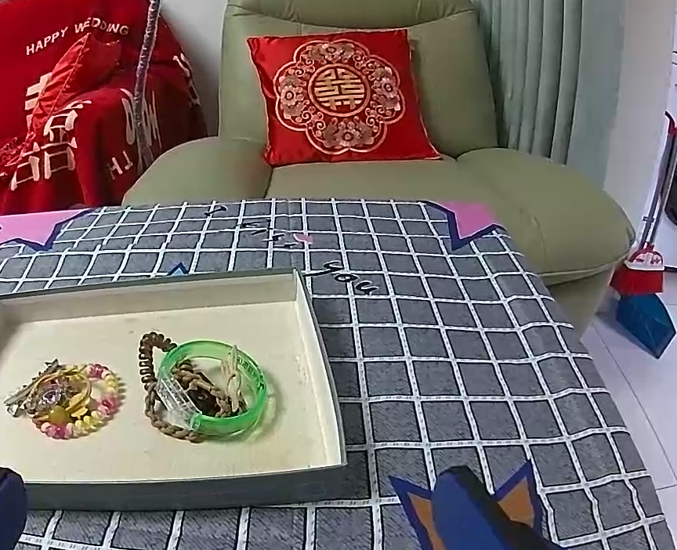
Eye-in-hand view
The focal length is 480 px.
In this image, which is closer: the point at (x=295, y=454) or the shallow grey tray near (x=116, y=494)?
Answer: shallow grey tray near (x=116, y=494)
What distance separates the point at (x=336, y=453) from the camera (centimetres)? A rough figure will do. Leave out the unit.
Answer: 27
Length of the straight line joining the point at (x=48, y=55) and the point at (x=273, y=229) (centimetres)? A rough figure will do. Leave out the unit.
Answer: 134
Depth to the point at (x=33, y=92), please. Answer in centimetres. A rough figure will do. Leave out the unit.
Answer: 131
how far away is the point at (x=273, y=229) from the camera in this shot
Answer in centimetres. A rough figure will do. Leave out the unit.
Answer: 55
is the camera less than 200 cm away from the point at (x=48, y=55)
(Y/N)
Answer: Y.
